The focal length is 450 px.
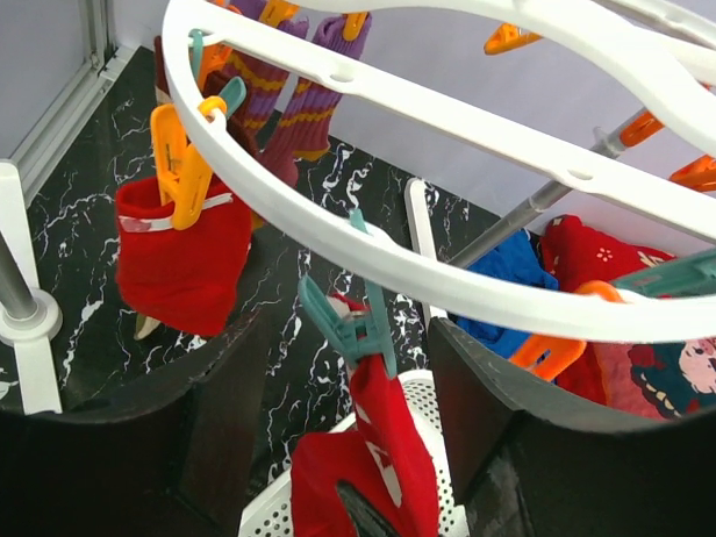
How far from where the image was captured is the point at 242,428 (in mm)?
113

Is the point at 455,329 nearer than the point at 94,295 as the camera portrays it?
Yes

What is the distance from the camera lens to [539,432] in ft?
0.22

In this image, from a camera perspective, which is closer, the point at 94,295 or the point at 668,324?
the point at 668,324

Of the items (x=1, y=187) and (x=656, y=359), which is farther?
(x=656, y=359)

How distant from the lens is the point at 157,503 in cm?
6.5

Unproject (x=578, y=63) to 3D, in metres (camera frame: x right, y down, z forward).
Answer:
(0.281, -0.261, 0.573)

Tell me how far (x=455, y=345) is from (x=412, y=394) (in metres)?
0.50

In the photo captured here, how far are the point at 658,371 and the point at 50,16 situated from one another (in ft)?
3.03

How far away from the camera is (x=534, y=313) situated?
12.7 centimetres

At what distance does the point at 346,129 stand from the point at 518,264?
379mm

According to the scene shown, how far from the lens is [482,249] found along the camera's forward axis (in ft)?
1.87

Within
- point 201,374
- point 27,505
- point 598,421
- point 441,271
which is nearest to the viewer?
point 27,505

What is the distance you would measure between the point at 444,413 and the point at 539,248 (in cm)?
80.7

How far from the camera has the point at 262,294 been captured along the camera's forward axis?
1.961 ft

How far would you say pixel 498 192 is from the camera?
803 millimetres

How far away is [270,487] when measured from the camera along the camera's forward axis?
429mm

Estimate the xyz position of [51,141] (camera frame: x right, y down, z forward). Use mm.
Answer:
(-386, -160, 565)

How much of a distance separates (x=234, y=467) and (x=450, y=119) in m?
0.14

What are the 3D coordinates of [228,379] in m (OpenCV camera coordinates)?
(-0.028, 0.024, 0.099)

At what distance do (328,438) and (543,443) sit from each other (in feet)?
0.70

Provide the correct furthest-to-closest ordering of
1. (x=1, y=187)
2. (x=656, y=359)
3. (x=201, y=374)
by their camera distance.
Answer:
(x=656, y=359) > (x=1, y=187) > (x=201, y=374)

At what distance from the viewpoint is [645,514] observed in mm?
48
